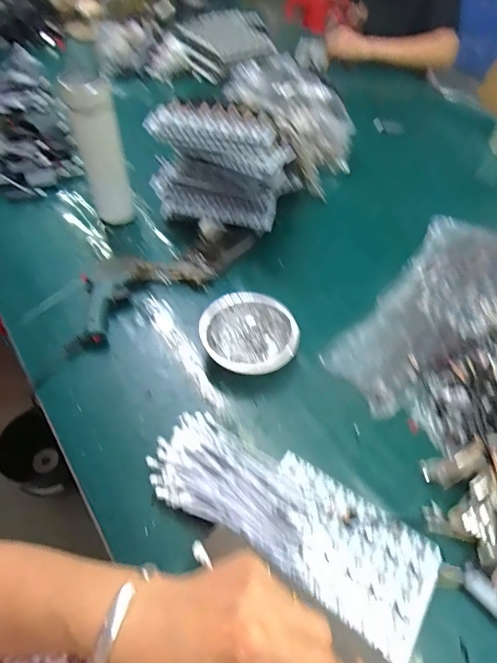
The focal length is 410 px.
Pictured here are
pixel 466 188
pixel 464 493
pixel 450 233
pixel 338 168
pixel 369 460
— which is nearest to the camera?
pixel 464 493

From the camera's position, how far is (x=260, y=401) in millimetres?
542

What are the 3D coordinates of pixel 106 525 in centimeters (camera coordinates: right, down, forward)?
(-16.1, 22.0, 46.1)

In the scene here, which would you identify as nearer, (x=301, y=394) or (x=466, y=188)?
(x=301, y=394)

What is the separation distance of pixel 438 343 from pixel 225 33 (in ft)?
3.638

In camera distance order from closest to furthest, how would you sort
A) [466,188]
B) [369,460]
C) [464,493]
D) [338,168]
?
1. [464,493]
2. [369,460]
3. [338,168]
4. [466,188]

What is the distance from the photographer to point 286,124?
701mm

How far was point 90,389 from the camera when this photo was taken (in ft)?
1.780

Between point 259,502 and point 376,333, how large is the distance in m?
0.298

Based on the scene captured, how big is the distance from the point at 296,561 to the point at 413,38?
1304 mm

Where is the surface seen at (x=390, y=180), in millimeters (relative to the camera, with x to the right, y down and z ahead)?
(402, -429, 1153)

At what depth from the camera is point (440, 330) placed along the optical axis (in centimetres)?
54.6

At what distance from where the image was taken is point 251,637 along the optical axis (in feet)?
0.661

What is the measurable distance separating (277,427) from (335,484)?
10.5 centimetres

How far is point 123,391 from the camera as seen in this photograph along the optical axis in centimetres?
54.3

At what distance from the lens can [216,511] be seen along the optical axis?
0.418m

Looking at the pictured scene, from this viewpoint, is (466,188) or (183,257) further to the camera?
(466,188)

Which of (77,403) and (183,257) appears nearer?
(77,403)

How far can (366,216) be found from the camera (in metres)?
1.207

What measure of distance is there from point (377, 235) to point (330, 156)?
1.516ft

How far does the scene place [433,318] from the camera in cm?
55.6

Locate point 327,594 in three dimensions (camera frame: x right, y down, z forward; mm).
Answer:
(74, 247, 382)

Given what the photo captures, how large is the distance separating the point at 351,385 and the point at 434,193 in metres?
0.882
